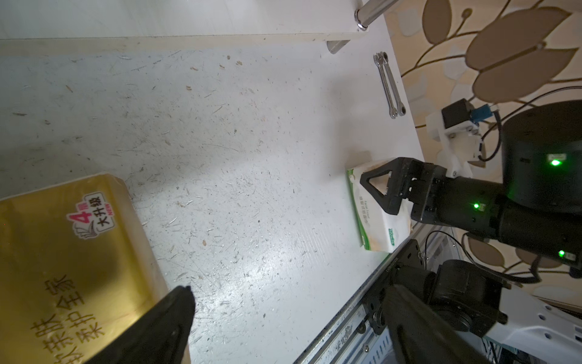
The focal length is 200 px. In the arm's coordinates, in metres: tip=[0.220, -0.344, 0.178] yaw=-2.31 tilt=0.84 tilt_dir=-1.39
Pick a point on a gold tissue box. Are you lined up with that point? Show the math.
Gold tissue box: pixel (81, 282)
Going straight down, the gripper lands at: (209, 252)
Offset right in the picture ~ -0.089 m
Offset up in the picture ~ -0.001 m
Picture right, in the arm's axes = (cos(yaw), sin(yaw)) = (cos(-2.31), sin(-2.31)) = (-0.674, -0.739)
Picture up, in the arm's axes = (-sin(yaw), cos(yaw)) = (0.739, -0.674)
Move = offset right * picture right + offset up * picture up = -0.089 * (-0.674, -0.739) + (-0.001) * (0.739, -0.674) = (0.059, 0.066) m
Goal = tip + move = (0.220, -0.344) + (0.059, 0.066) = (0.279, -0.278) m
Length of the move = sqrt(0.059**2 + 0.066**2) = 0.089 m
Lined up (within 0.02 m)? 0.089 >= 0.02, so no
